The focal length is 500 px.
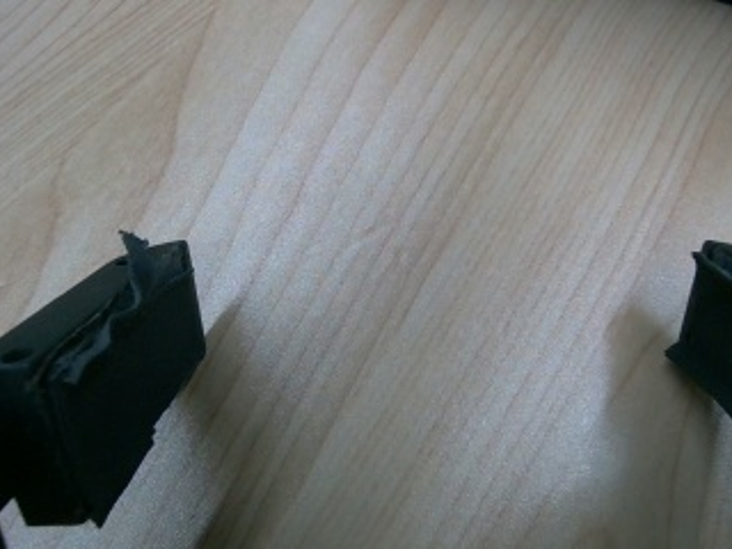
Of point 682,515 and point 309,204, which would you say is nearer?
point 682,515

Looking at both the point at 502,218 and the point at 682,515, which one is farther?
the point at 502,218

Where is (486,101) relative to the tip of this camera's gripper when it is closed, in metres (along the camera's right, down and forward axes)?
(0.010, -0.043, 0.006)

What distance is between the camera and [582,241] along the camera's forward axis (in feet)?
0.332

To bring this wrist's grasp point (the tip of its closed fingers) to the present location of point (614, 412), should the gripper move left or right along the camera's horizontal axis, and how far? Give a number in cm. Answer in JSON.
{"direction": "right", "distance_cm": 2.7}

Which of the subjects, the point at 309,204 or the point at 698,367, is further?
the point at 309,204

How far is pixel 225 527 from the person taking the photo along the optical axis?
86mm

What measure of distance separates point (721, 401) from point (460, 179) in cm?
6.4

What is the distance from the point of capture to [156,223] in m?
0.110

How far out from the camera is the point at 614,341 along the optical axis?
0.304 ft

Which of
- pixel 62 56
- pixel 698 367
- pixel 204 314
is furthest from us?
pixel 62 56

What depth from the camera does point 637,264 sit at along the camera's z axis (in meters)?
0.098

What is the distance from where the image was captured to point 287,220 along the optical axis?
10.8 cm

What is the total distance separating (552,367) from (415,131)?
60 mm

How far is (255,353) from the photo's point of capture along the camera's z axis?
0.097 meters

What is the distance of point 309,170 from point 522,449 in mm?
73

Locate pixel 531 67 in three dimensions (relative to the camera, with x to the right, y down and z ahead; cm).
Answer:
(4.1, -5.1, 11.9)

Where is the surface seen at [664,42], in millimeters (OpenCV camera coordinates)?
(76, -59, 120)

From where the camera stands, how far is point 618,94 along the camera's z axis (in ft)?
0.376

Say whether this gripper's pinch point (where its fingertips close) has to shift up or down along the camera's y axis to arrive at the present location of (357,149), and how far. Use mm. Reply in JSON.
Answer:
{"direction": "up", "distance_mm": 30}

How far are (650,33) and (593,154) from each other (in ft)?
0.140

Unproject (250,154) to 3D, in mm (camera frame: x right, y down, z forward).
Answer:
(-26, -27, 115)

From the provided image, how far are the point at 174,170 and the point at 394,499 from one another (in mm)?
84

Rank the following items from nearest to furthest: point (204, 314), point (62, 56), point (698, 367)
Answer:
point (698, 367), point (204, 314), point (62, 56)

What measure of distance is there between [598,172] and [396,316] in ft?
0.184

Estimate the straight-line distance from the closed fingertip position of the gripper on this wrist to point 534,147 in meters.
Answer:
0.037

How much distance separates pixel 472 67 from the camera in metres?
0.120
